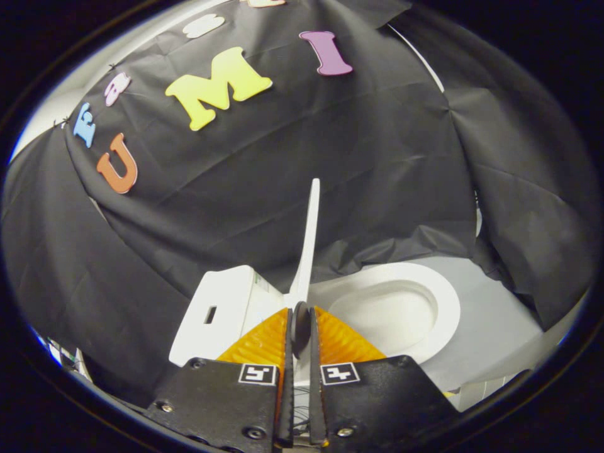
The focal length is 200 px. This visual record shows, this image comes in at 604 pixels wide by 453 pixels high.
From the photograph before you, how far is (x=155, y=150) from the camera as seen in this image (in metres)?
0.592

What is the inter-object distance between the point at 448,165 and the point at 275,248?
823 millimetres

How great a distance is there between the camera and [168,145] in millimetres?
588

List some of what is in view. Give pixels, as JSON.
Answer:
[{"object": "toilet lid", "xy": [309, 242]}, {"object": "pale grey floor", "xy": [498, 321]}, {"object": "toilet seat", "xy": [430, 293]}, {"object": "white tank", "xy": [222, 308]}]

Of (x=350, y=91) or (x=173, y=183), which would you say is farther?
(x=173, y=183)

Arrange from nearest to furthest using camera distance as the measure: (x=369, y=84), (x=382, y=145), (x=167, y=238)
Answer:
(x=369, y=84) < (x=382, y=145) < (x=167, y=238)

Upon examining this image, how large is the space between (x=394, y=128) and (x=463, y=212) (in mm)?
472

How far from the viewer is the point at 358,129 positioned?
589 millimetres

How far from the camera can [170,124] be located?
0.536 metres

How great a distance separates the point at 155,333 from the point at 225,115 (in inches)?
50.03

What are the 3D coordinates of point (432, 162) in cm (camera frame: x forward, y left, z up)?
(58.6, -47.1, 26.8)

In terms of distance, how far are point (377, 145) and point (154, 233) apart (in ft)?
3.578

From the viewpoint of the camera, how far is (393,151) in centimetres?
62.8

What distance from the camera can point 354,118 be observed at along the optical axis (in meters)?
0.563

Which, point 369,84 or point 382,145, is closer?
point 369,84

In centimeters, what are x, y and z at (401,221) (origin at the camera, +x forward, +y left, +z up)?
(78.9, -42.3, 2.5)

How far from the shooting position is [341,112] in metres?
0.552

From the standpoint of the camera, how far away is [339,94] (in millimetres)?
510
